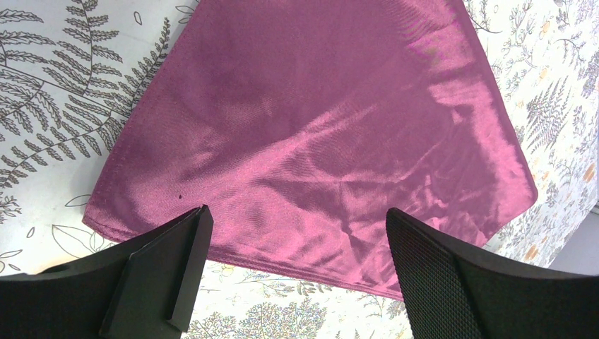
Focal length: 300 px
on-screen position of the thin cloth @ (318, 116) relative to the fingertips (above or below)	above
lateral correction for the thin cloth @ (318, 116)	1.4cm to the right
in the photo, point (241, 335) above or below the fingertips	below
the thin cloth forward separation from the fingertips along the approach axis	7.4cm
